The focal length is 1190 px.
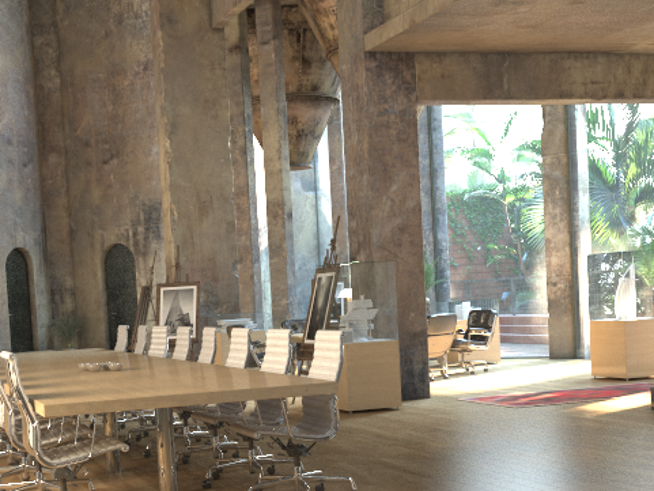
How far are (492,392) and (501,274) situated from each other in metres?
26.5

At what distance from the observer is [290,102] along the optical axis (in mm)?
22340

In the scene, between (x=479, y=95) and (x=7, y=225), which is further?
(x=7, y=225)

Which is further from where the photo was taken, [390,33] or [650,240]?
[650,240]

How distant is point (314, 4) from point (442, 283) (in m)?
15.9

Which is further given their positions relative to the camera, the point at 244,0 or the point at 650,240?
the point at 650,240

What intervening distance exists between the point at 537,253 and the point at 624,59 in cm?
2569

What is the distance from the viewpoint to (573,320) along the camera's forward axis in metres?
19.0

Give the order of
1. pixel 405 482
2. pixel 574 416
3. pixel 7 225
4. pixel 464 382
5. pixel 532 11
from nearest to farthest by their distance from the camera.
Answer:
pixel 405 482, pixel 574 416, pixel 532 11, pixel 464 382, pixel 7 225

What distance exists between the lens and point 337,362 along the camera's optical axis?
22.9ft

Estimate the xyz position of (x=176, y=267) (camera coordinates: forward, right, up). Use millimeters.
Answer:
(18227, -2304, -334)

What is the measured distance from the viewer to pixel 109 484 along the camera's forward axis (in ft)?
26.6

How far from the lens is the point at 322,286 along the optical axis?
169 ft

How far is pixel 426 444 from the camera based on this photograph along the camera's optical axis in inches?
374

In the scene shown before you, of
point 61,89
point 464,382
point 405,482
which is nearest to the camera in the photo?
point 405,482

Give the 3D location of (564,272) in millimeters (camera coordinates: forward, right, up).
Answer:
(19088, 3725, -449)

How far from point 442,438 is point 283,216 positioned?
32.7ft

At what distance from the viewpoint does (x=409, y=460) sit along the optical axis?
28.3ft

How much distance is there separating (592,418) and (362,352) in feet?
8.34

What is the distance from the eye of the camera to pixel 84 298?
88.6ft

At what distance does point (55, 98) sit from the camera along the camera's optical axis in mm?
27486

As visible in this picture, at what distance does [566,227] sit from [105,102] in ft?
38.7

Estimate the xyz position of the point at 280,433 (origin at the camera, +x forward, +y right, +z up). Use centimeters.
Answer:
(677, -26, -107)
